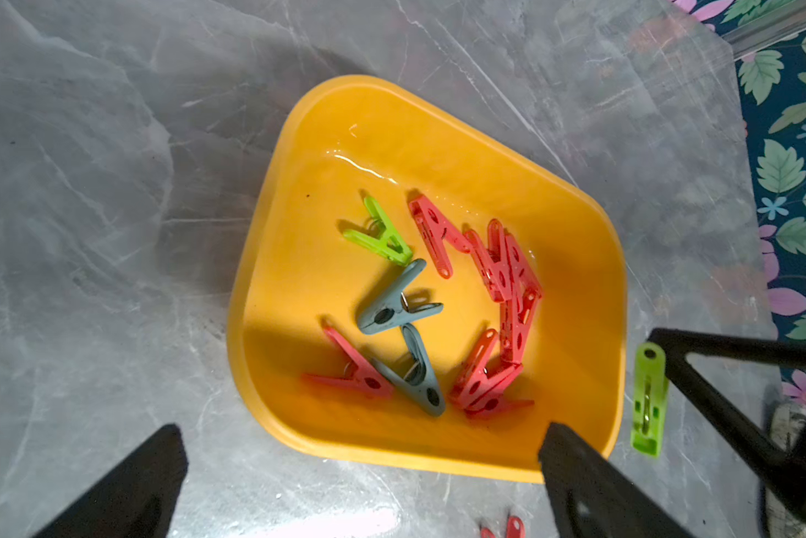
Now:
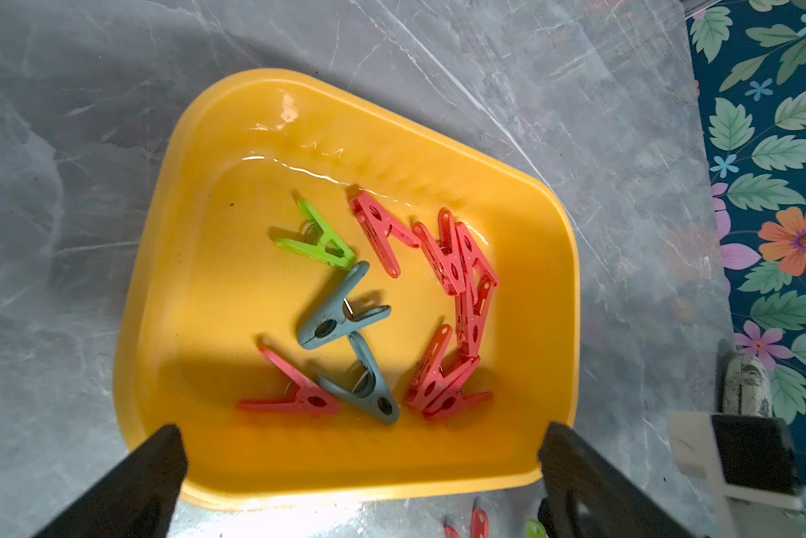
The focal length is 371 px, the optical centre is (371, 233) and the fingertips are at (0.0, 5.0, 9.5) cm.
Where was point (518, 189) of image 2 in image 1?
[571, 204]
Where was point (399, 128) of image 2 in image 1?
[468, 137]
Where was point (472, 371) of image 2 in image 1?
[514, 378]
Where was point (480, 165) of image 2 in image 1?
[537, 178]
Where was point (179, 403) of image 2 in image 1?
[254, 367]
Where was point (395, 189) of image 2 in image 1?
[452, 196]
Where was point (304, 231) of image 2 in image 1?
[368, 226]
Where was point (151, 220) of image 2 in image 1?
[261, 202]
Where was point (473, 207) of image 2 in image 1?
[523, 220]
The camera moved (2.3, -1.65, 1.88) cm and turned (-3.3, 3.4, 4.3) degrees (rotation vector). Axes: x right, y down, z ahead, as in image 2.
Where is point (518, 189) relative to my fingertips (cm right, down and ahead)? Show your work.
Same point in image 1: (571, 204)
Lens distortion: small
With the camera's turn undone = (571, 204) rotated by (3.3, -3.4, -4.3) degrees = (541, 170)
Disparity in x = 541 - 518 = 23 px
Pixels from centre = 541 - 371 = 170 px
Depth = (focal length * move right - pixels from centre * move ahead) / disparity = (371 * 2.3 - 170 * 1.88) / 23 = (853.3 - 319.6) / 23 = 533.7 / 23 = 23.2 cm
Right of the camera: about 9.3 cm
Down from the camera: about -2.6 cm
Offset = (right, down, depth) - fingertips = (9.3, -2.6, 23.2) - (0.0, 5.0, 9.5) = (9.3, -7.6, 13.7) cm
If I closed now, would that point be between the fingertips? no
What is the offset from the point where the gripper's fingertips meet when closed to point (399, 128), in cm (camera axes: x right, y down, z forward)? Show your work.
Same point in image 1: (468, 137)
Lens distortion: small
With the camera's turn undone = (468, 137) rotated by (3.3, -3.4, -4.3) degrees = (438, 109)
Disparity in x = 438 - 399 = 39 px
Pixels from centre = 438 - 371 = 67 px
Depth = (focal length * move right - pixels from centre * move ahead) / disparity = (371 * 2.3 - 67 * 1.88) / 39 = (853.3 - 125.96) / 39 = 727.34 / 39 = 18.6 cm
Right of the camera: about 1.4 cm
Down from the camera: about -4.9 cm
Offset = (right, down, depth) - fingertips = (1.4, -4.9, 18.6) - (0.0, 5.0, 9.5) = (1.4, -9.9, 9.1) cm
If I closed now, would that point be between the fingertips? no
